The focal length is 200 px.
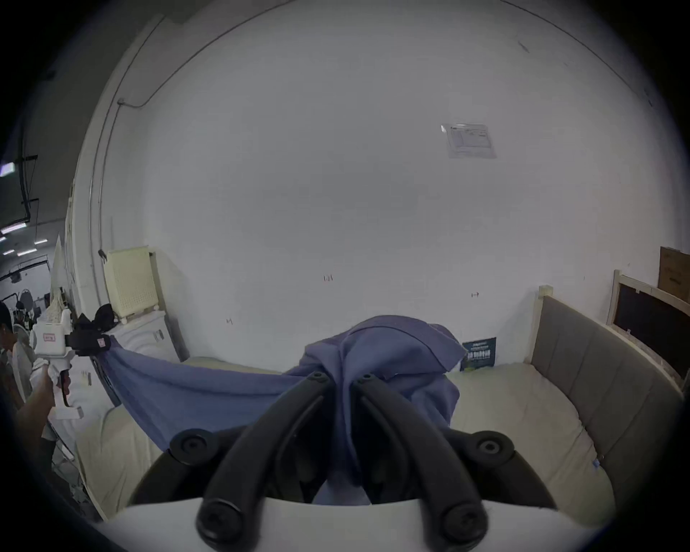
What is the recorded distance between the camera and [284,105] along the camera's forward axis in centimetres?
73.1

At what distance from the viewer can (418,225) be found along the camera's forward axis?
2.382ft

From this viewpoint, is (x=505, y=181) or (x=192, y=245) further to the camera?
(x=192, y=245)

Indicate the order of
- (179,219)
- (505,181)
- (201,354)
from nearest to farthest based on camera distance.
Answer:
1. (505,181)
2. (179,219)
3. (201,354)

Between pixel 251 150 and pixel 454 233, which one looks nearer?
pixel 454 233

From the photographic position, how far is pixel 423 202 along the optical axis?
27.71 inches

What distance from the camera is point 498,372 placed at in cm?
65.6

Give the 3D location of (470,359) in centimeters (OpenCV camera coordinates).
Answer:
(57.5, 37.9, 76.9)

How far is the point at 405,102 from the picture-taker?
24.47 inches

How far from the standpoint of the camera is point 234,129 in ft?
2.665

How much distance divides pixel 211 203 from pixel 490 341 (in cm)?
156.1

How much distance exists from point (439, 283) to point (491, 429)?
573mm

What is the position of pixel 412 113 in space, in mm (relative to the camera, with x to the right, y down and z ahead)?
(273, -664, 629)

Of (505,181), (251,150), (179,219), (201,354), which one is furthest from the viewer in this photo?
(201,354)

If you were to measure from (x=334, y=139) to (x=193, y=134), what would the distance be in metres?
1.030

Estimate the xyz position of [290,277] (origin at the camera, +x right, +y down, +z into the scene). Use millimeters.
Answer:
(-243, 7, 884)

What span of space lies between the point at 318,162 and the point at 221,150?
625mm

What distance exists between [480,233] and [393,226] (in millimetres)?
354

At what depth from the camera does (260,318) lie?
96.6 cm

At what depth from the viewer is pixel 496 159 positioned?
1.943 ft

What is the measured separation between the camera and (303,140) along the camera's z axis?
75.2cm

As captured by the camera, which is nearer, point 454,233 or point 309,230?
point 454,233

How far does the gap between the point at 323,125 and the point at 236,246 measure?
0.698 meters
